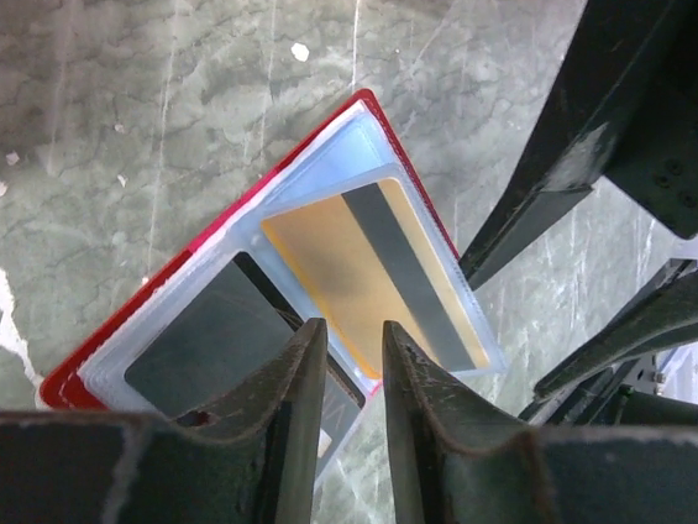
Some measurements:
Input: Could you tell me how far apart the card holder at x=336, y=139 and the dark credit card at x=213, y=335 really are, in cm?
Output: 8.6
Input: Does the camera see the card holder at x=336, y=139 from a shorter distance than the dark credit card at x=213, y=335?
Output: Nope.
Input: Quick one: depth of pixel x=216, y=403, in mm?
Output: 84
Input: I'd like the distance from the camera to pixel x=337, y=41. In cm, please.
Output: 19.7
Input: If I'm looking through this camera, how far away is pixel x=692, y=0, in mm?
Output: 115
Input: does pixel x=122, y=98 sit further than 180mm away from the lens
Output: Nope.
